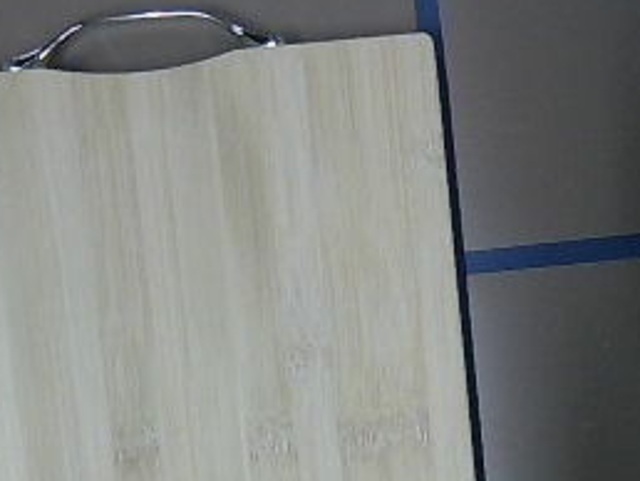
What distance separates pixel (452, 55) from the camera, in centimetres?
The depth is 48 cm.
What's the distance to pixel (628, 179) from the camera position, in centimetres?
Its depth is about 47 cm.
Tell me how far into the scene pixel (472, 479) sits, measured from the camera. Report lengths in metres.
Roughly 0.48 m.
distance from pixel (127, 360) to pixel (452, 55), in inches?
It comes to 7 in.
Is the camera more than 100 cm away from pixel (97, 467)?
no
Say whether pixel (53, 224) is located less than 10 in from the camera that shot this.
no
